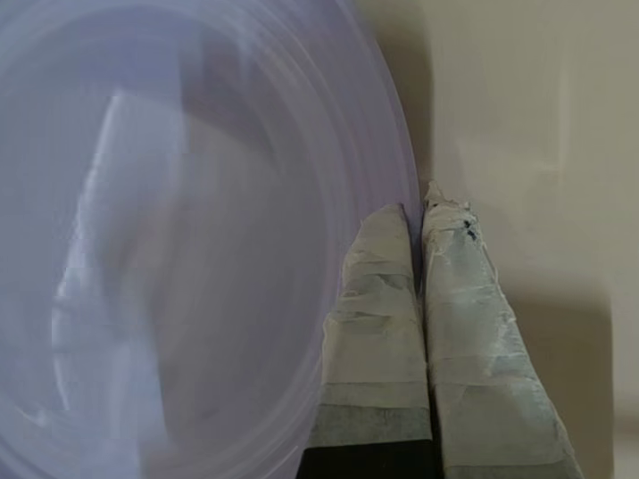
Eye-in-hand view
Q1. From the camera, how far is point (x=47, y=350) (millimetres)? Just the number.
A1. 192

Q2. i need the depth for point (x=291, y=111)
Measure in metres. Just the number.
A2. 0.16

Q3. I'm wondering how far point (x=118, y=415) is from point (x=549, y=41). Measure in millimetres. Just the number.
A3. 166

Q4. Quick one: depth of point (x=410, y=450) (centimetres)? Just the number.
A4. 7

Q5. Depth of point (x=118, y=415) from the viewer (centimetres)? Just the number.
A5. 19

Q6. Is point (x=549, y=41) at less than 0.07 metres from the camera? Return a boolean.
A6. False

